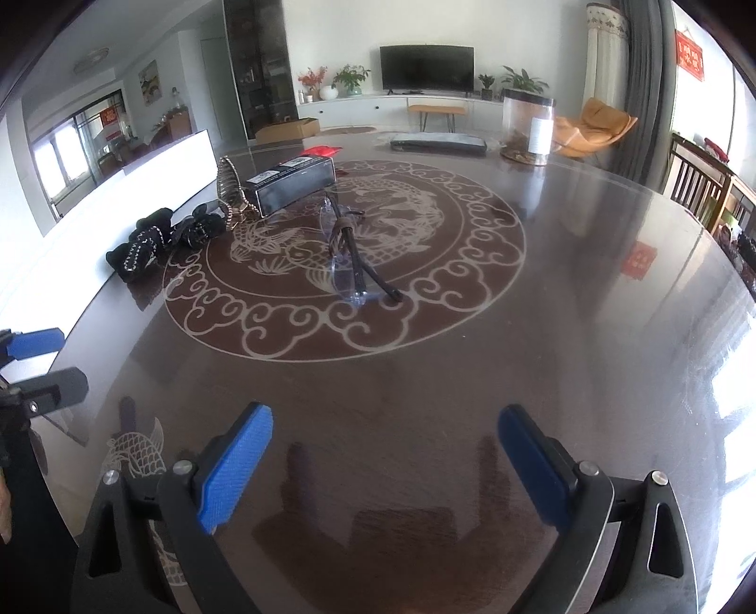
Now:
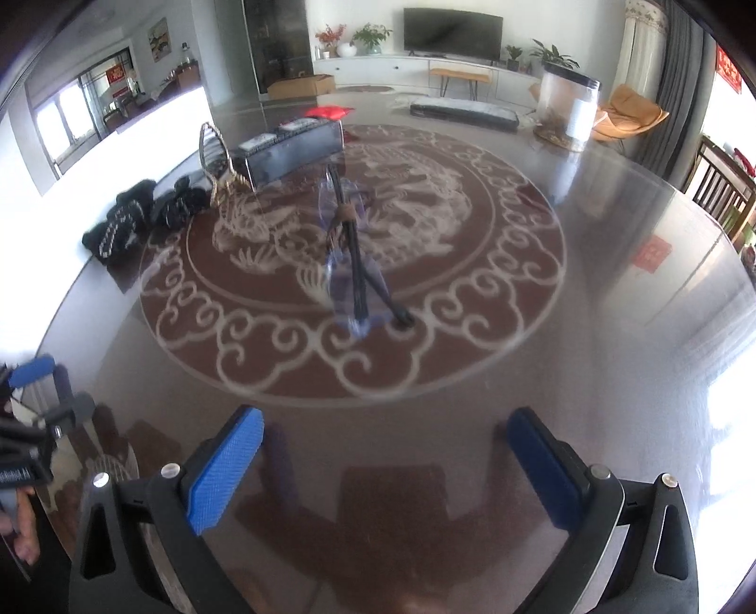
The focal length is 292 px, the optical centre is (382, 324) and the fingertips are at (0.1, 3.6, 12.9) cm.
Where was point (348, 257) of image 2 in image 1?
[348, 257]
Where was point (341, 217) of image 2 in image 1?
[341, 225]
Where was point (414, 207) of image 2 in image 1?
[397, 221]
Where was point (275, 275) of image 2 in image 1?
[288, 275]
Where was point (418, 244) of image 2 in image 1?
[402, 247]
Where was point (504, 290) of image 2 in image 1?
[473, 272]
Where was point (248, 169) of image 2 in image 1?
[258, 199]
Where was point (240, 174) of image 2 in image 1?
[251, 203]
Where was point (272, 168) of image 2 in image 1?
[277, 199]
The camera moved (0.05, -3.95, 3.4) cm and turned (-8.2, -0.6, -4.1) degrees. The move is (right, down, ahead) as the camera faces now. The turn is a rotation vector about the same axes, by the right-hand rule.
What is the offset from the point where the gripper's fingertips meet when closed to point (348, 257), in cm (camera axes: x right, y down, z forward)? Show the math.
Same point in image 1: (348, 257)
Lens distortion: small
With the camera's turn undone = (348, 257) rotated by (8.2, 0.6, 4.1) degrees = (356, 209)
Disparity in y = 209 − 257 = -48 px
Pixels from centre = 209 − 324 = -115 px
Depth = (focal length × move down − pixels from centre × move ahead) / disparity = (292 × (-3.95) − (-115) × 3.4) / (-48) = (-1153.4 − (-391)) / (-48) = -762.4 / (-48) = 15.9 cm
Right of the camera = (x − centre x) × depth / focal length = (348 − 382) × 15.9 / 292 = -1.9 cm
Down from the camera = (y − centre y) × depth / focal length = (257 − 324) × 15.9 / 292 = -3.6 cm
From the fingertips = (right, down, depth) − fingertips = (-1.9, -3.6, 15.9) − (0.1, 3.6, 12.9) = (-2.0, -7.2, 3.0) cm
Between the fingers? no
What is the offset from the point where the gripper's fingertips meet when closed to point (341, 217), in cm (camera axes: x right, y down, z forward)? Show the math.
Same point in image 1: (341, 225)
Lens distortion: small
With the camera's turn undone = (341, 225) rotated by (8.2, 0.6, 4.1) degrees = (351, 173)
Disparity in y = 173 − 217 = -44 px
Pixels from centre = 173 − 324 = -151 px
Depth = (focal length × move down − pixels from centre × move ahead) / disparity = (292 × (-3.95) − (-151) × 3.4) / (-44) = (-1153.4 − (-513.4)) / (-44) = -640 / (-44) = 14.5 cm
Right of the camera ≈ -2.2 cm
Down from the camera ≈ -5.7 cm
From the fingertips = (right, down, depth) − fingertips = (-2.2, -5.7, 14.5) − (0.1, 3.6, 12.9) = (-2.3, -9.3, 1.6) cm
Between the fingers? no
